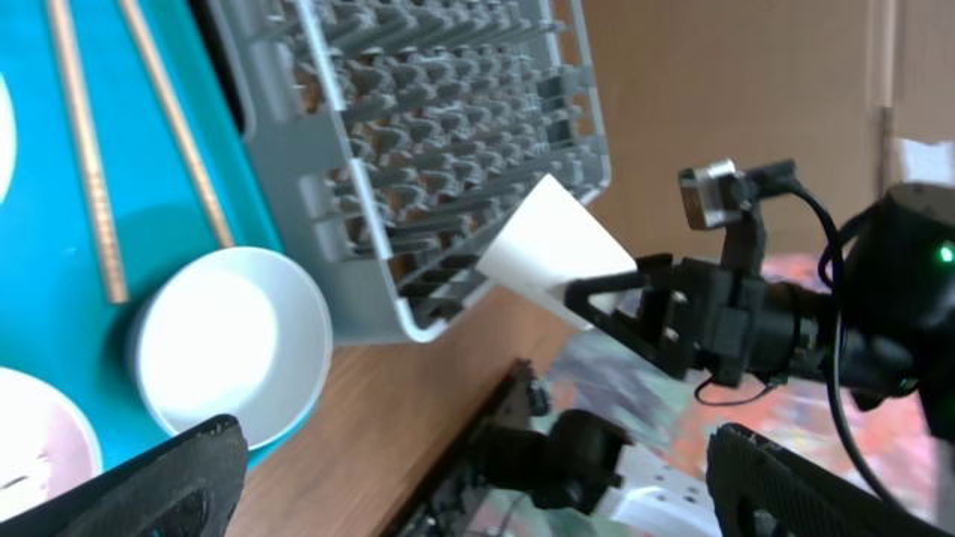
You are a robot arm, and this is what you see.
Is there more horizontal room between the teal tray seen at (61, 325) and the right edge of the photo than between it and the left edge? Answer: yes
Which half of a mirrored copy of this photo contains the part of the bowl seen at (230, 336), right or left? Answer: right
